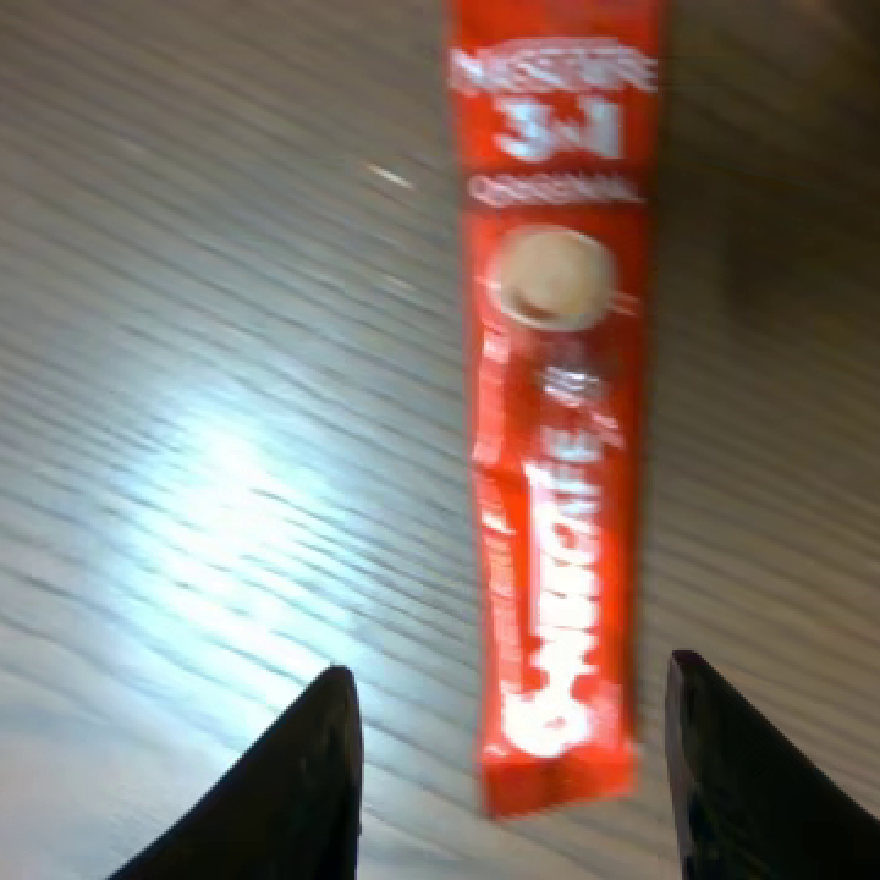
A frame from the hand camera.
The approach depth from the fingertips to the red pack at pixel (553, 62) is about 2.6 inches.
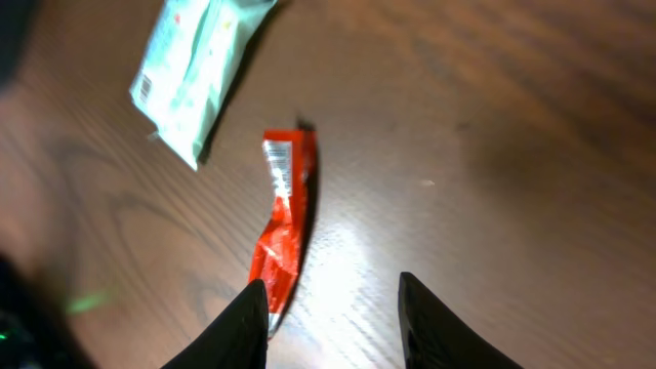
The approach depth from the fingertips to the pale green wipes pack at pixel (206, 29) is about 6.2 inches.
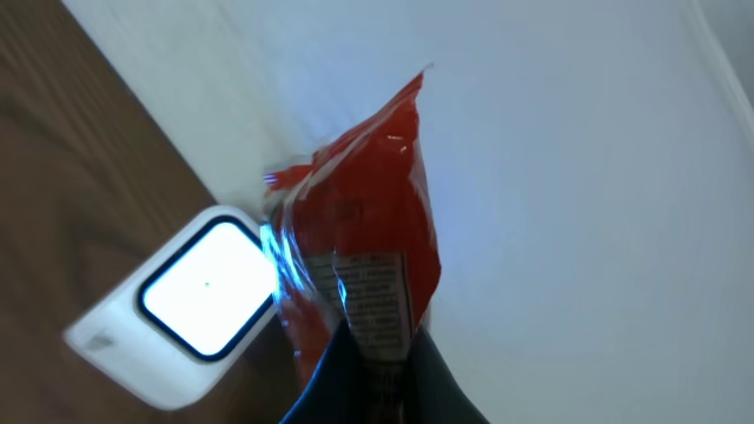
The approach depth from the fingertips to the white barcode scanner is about 4.3 inches.
